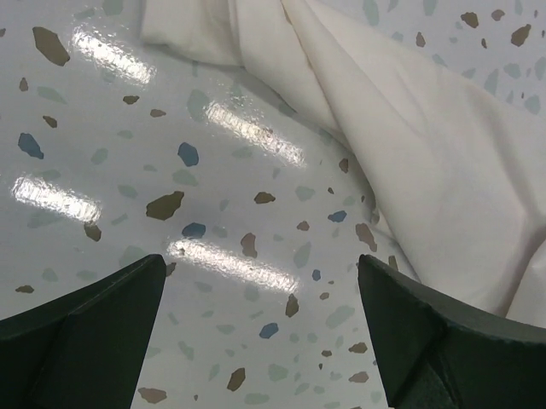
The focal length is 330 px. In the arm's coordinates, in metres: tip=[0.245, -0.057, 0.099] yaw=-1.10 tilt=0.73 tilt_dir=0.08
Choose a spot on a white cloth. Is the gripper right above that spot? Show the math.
White cloth: pixel (452, 161)
Spot straight below the gripper: (224, 221)
Gap right in the picture ≈ 0.199 m
Gap up in the picture ≈ 0.040 m
Picture right, in the arm's axes = (cos(yaw), sin(yaw)) = (cos(-1.10), sin(-1.10)) = (0.454, -0.891)
Picture up, in the arm's axes = (-sin(yaw), cos(yaw)) = (0.891, 0.454)
Move = gap right * picture right + gap up * picture up = 0.199 * (0.454, -0.891) + 0.040 * (0.891, 0.454) = (0.126, -0.159) m
Target = tip + move = (0.245, -0.057) + (0.126, -0.159) = (0.371, -0.216) m
Distance to move = sqrt(0.126^2 + (-0.159)^2) = 0.203 m
Lined up (within 0.02 m)? 0.203 >= 0.02, so no
